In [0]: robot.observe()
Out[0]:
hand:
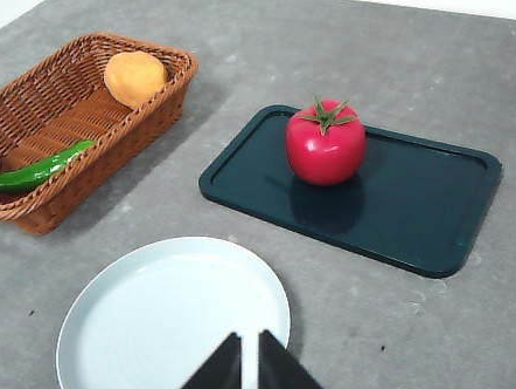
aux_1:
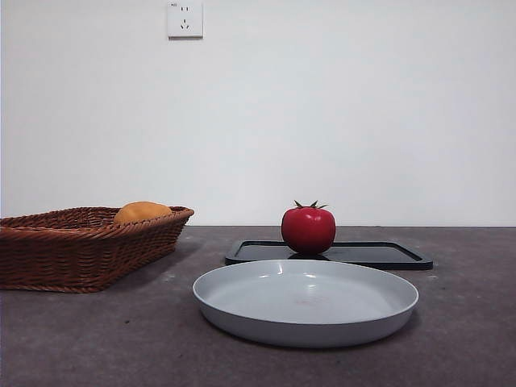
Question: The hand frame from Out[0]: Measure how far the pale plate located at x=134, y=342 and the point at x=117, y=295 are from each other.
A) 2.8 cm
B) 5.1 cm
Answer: B

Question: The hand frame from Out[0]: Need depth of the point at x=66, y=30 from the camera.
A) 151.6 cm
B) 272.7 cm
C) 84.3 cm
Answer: C

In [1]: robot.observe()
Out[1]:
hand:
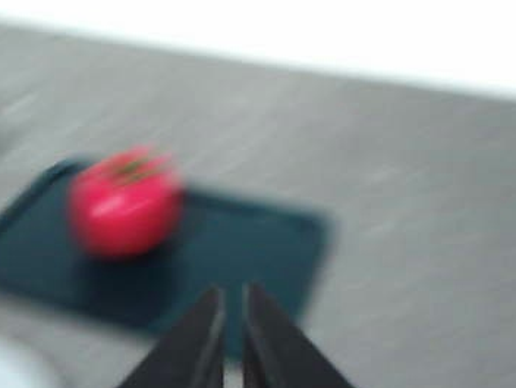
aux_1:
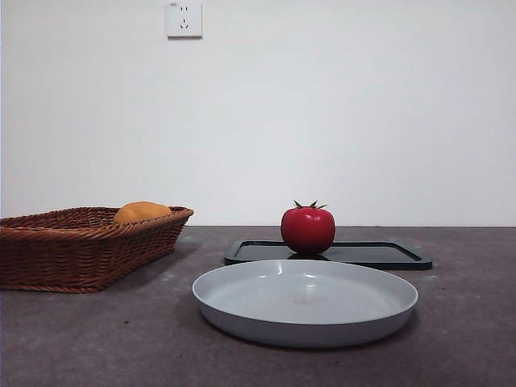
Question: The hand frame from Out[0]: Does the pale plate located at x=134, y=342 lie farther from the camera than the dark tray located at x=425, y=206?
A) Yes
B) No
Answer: B

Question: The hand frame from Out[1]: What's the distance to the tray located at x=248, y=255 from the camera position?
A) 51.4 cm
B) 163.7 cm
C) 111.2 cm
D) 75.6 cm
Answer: A

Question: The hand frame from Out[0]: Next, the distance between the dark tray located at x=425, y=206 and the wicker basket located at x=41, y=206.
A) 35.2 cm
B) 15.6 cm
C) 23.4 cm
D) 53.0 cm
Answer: A

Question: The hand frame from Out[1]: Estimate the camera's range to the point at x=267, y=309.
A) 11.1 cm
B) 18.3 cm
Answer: A

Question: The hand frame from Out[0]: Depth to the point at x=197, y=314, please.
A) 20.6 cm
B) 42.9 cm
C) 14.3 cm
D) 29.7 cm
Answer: B

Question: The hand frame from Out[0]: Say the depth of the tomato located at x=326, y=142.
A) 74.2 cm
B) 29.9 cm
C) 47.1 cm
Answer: C

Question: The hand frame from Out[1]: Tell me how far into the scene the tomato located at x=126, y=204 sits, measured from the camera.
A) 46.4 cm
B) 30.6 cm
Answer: A

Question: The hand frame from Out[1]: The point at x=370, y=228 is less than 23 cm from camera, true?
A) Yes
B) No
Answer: B

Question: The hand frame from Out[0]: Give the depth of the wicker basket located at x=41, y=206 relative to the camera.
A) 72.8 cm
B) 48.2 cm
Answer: B

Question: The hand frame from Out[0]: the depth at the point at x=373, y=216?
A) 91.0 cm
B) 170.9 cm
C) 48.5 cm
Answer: C

